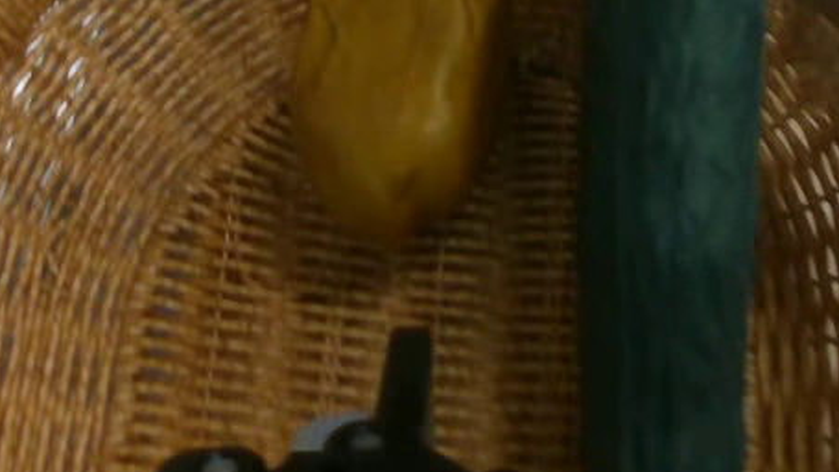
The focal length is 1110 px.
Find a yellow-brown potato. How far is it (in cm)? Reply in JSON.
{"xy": [401, 59], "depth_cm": 26.6}
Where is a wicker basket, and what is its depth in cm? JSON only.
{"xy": [129, 288], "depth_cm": 32.0}
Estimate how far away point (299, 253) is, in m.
0.321
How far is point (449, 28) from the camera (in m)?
0.268
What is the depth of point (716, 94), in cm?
22.1
